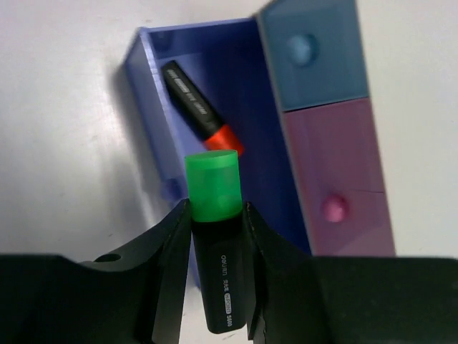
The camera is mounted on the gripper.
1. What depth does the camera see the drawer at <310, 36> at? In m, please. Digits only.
0.170
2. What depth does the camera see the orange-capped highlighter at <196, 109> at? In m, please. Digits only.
0.249
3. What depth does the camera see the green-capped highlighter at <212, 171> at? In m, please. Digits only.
0.126
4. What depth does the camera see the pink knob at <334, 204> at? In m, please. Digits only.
0.199
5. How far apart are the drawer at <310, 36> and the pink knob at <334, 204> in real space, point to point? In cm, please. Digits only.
11.2
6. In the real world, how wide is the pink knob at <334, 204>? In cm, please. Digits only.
1.7
